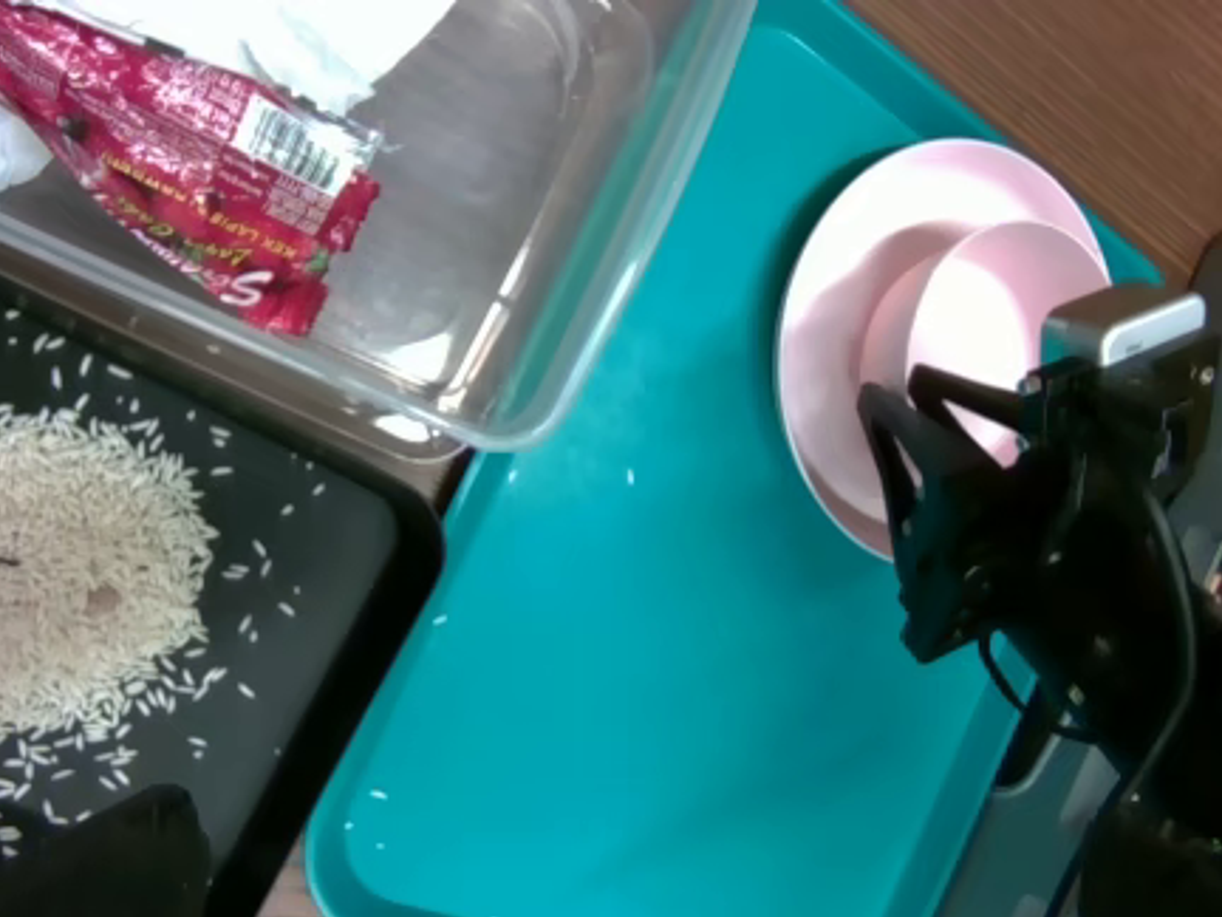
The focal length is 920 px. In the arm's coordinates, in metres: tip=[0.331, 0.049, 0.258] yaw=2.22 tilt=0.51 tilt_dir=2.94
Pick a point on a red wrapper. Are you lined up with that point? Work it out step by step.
Red wrapper: pixel (227, 174)
Spot straight below the gripper: (365, 514)
Gap right in the image ≈ -0.041 m
Gap up in the image ≈ 0.109 m
Image right, in the arm's axes = (cos(yaw), sin(yaw)) = (cos(2.22), sin(2.22)) = (-0.605, 0.797)
Image up, in the arm's axes = (-sin(yaw), cos(yaw)) = (-0.797, -0.605)
Move = gap right · image right + gap up · image up = -0.041 · (-0.605, 0.797) + 0.109 · (-0.797, -0.605) = (-0.062, -0.099) m
Goal = tip + move = (0.331, 0.049) + (-0.062, -0.099) = (0.269, -0.050) m
Length of the move = √((-0.062)² + (-0.099)²) = 0.117 m
Lined up (within 0.02 m)? 0.117 ≥ 0.02, so no
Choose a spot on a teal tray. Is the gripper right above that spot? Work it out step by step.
Teal tray: pixel (649, 816)
Spot straight below the gripper: (365, 514)
Gap right in the image ≈ 0.115 m
Gap up in the image ≈ -0.136 m
Image right, in the arm's axes = (cos(yaw), sin(yaw)) = (cos(2.22), sin(2.22)) = (-0.605, 0.797)
Image up, in the arm's axes = (-sin(yaw), cos(yaw)) = (-0.797, -0.605)
Move = gap right · image right + gap up · image up = 0.115 · (-0.605, 0.797) + (-0.136) · (-0.797, -0.605) = (0.039, 0.174) m
Goal = tip + move = (0.331, 0.049) + (0.039, 0.174) = (0.370, 0.223) m
Length of the move = √(0.039² + 0.174²) = 0.178 m
Lined up (within 0.02 m)? 0.178 ≥ 0.02, so no
